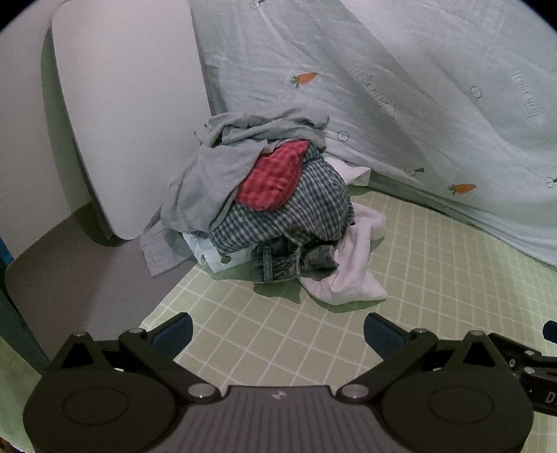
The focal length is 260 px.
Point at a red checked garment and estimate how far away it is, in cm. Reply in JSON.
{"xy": [275, 178], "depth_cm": 39.0}
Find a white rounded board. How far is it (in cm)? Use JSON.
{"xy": [129, 105], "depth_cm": 46.4}
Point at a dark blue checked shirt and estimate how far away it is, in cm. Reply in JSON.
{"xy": [306, 213], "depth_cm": 41.5}
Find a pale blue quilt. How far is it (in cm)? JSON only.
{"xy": [418, 105], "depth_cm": 47.1}
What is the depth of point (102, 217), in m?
0.504
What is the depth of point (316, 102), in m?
0.606
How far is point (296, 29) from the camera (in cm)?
49.3
